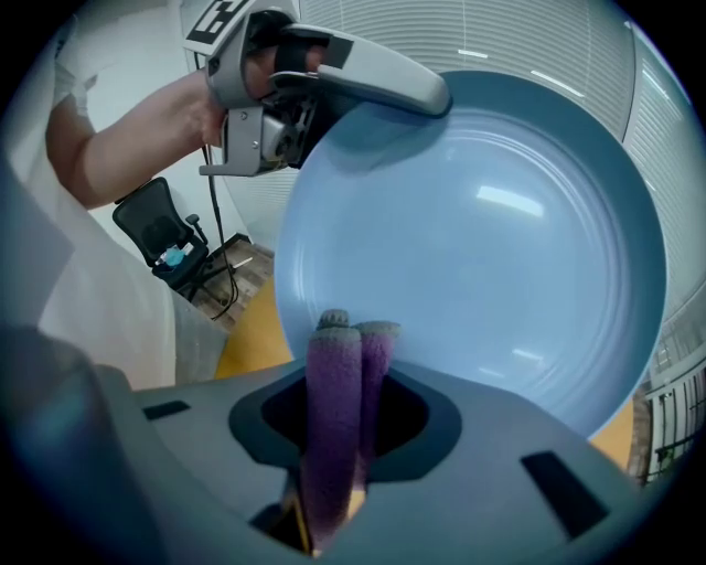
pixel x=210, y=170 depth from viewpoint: 10.2 centimeters.
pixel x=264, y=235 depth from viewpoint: 138.1 centimeters.
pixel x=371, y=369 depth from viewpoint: 7.6 centimeters.
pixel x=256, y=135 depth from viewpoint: 8.8 centimeters.
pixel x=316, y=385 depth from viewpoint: 7.2 centimeters.
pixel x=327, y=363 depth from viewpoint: 7.1 centimeters.
